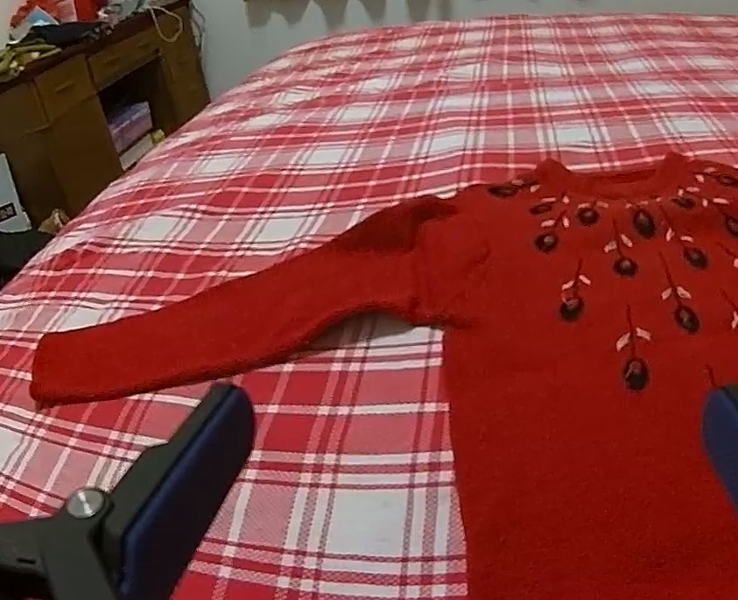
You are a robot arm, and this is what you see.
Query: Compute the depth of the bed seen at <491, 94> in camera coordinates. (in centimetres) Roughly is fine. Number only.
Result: 77
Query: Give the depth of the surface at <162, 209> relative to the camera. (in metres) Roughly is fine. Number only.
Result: 0.63
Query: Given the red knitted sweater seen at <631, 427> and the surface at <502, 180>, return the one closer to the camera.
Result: red knitted sweater seen at <631, 427>
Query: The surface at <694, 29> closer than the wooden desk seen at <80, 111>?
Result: Yes
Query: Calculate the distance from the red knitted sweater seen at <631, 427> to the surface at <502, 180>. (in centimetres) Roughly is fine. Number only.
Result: 33
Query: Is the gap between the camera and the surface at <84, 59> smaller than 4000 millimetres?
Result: Yes
